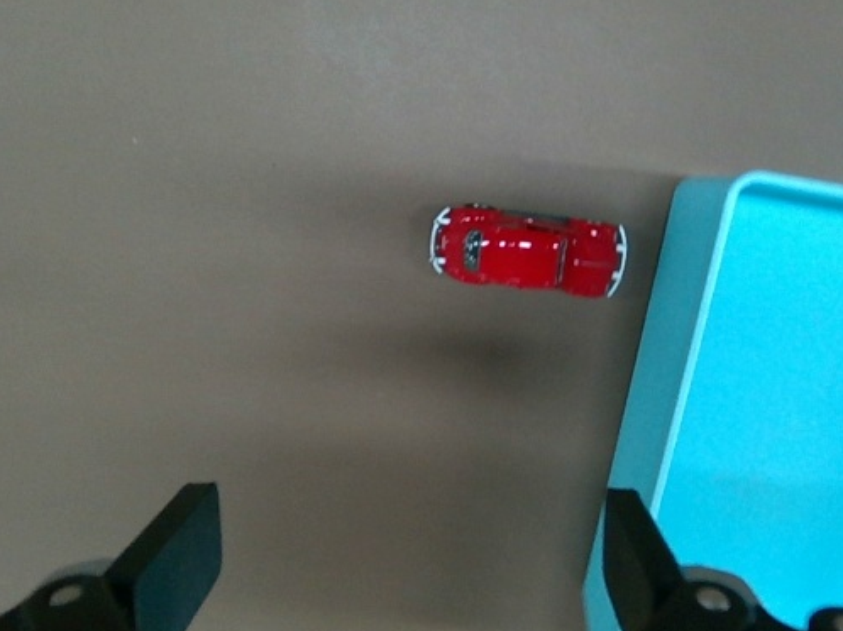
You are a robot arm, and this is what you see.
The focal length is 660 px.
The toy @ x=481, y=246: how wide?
45 mm
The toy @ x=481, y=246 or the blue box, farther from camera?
the blue box
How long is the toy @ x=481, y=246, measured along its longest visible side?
117 mm
